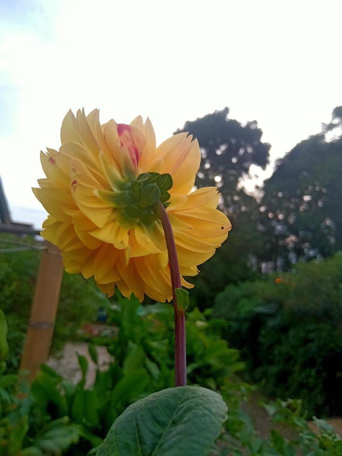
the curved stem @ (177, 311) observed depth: 14.4 in
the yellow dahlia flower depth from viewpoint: 16.2 in
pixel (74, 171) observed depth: 15.2 in
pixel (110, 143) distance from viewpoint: 16.3 in
